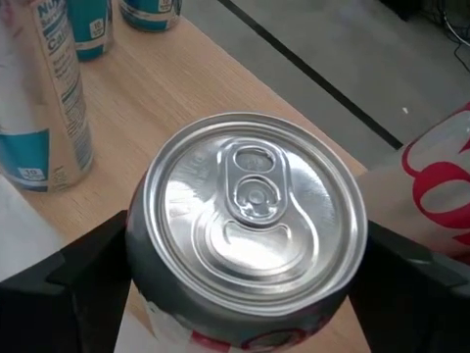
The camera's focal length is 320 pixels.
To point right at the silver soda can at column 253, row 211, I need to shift 0.0 inches right and 0.8 inches up.
